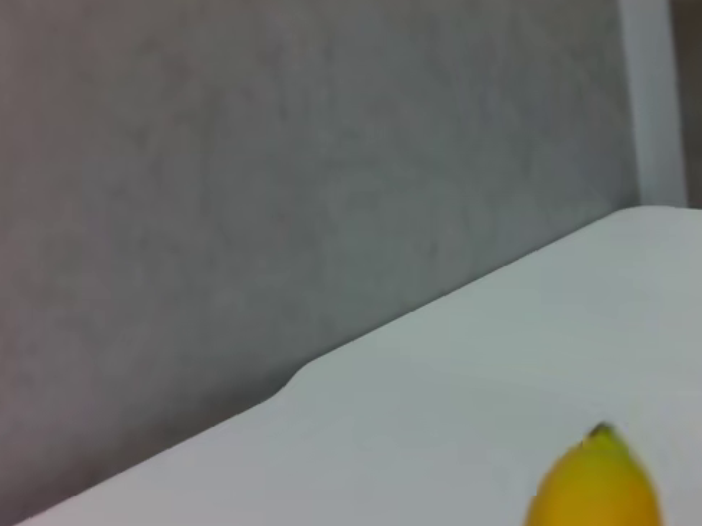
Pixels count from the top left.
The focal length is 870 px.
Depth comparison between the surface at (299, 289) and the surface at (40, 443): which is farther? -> The surface at (299, 289)
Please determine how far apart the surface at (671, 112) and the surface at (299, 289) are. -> 42.5 centimeters
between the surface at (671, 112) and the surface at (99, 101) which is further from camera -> The surface at (671, 112)
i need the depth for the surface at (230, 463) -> 51.1 centimeters
